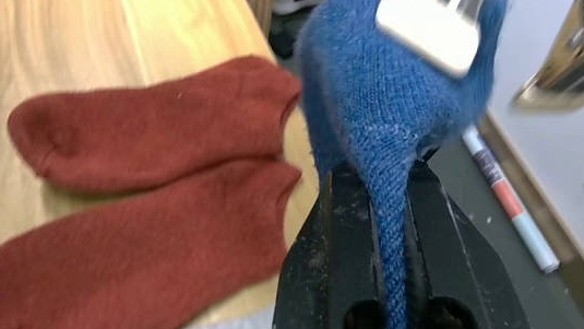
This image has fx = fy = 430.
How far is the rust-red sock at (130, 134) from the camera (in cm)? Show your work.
True span ≈ 17.1 cm
Endpoints: (22, 155), (293, 104)
Span in the image = sqrt((293 - 22)^2 + (155 - 104)^2) = 276 px
Distance from the camera = focal length * true span / span in the image = 430 * 17.1 / 276 = 26.6 cm
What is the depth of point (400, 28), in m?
0.104
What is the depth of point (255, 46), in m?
0.363
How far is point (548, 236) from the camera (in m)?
1.068
